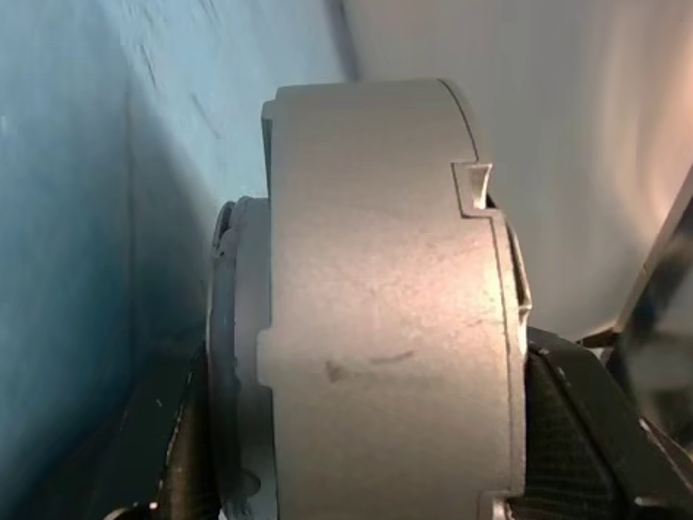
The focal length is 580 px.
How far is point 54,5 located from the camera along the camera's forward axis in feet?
0.29

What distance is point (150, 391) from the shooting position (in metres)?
0.07

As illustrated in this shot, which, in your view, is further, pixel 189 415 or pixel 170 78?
pixel 170 78

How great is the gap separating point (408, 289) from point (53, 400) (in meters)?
0.05

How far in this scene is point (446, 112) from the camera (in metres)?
0.09

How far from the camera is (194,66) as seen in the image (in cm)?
15.0

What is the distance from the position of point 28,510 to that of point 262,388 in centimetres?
3.1

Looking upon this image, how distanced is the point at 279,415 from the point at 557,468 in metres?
0.04

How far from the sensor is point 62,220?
0.08 metres

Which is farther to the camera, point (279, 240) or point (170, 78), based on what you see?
point (170, 78)

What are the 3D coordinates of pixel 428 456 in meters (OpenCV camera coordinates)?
(0.009, 0.023, 0.067)

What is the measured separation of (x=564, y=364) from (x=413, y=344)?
23mm

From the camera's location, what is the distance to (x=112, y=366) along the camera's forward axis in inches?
3.31

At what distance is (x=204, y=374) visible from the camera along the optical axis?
0.08 meters

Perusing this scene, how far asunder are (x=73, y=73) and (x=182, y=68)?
53 mm

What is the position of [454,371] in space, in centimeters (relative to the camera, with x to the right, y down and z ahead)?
(1.2, 1.3, 6.7)

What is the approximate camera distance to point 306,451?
0.07m

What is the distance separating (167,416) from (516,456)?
0.138ft

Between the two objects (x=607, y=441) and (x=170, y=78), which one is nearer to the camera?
(x=607, y=441)

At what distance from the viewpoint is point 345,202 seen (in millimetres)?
76

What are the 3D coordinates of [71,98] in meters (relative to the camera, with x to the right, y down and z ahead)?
(-0.044, -0.026, 0.089)
